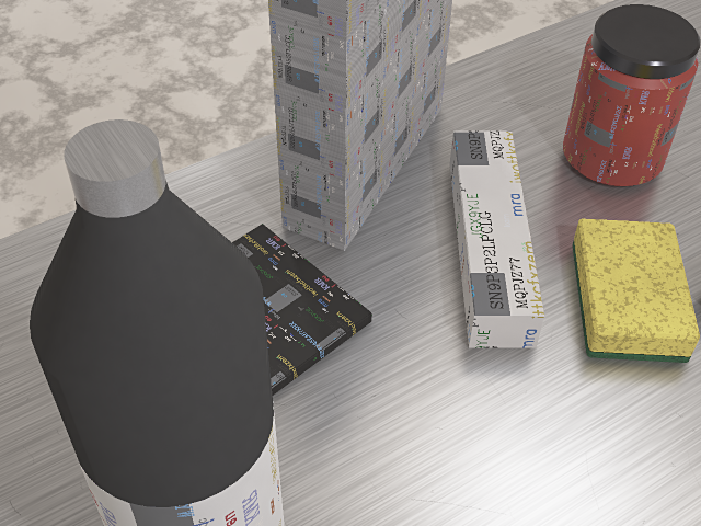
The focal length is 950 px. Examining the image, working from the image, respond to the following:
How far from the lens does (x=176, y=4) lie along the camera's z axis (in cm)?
204.9

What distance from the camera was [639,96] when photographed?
67.7 cm

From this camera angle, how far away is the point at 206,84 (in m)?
1.863

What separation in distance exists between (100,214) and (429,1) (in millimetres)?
435

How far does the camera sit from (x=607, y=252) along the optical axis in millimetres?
662

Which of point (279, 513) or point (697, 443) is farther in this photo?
point (697, 443)

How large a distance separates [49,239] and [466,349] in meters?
0.317

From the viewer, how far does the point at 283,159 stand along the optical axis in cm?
66.0

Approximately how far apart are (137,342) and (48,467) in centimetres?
29.1

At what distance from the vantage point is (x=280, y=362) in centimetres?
62.0

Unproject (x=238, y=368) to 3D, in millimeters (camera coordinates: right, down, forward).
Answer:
(-42, 39, 350)

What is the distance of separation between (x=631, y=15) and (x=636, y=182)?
0.128 m

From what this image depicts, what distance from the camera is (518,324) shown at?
2.038 ft

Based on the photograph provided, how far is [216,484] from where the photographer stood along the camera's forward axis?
15.36 inches

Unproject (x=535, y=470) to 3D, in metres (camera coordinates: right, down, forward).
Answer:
(0.113, 0.127, 0.578)

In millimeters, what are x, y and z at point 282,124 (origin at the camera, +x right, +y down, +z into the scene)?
(-46, -93, 636)

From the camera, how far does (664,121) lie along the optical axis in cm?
69.7

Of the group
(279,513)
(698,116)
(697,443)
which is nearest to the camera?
(279,513)

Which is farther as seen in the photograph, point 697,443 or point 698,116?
point 698,116

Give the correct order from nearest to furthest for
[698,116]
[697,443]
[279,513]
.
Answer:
[279,513] → [697,443] → [698,116]

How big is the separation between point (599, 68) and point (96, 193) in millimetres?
480

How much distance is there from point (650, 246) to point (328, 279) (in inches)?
9.03
